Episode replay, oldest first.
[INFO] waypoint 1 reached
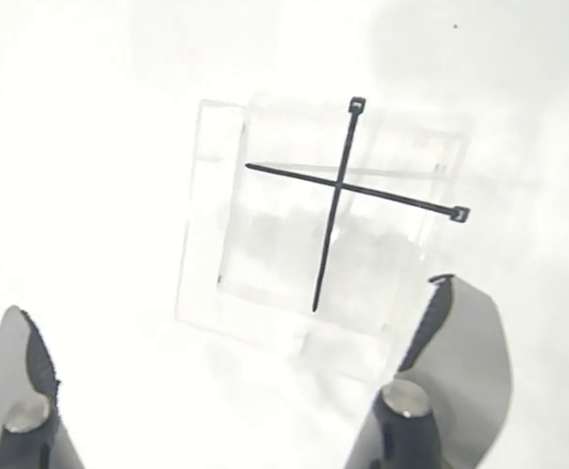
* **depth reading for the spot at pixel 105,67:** 21.5 cm
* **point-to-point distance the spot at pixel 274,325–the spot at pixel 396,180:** 8.7 cm
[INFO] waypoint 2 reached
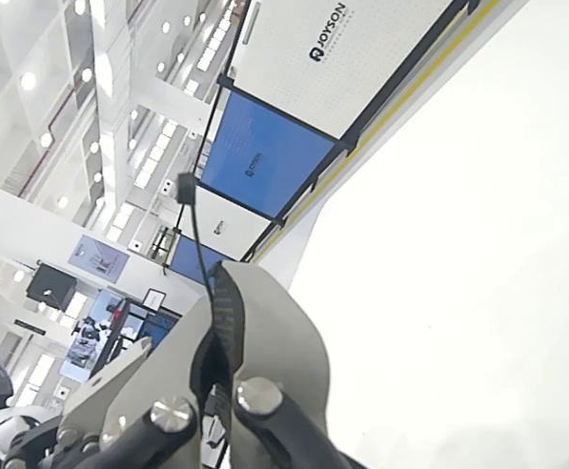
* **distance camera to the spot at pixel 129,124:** 656.7 cm
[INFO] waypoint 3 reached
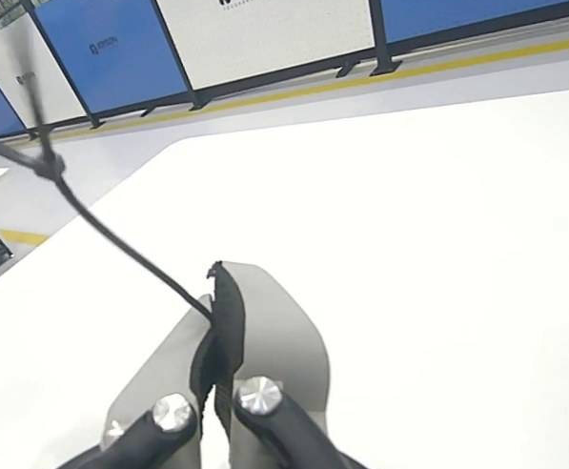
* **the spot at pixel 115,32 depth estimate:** 310.9 cm
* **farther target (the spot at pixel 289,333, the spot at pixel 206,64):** the spot at pixel 206,64
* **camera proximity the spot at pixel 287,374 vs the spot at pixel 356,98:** the spot at pixel 287,374
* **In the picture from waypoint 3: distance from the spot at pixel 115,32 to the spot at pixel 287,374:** 354.4 cm
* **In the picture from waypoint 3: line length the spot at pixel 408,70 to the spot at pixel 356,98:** 26.9 cm
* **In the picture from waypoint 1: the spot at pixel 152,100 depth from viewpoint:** 21.2 cm
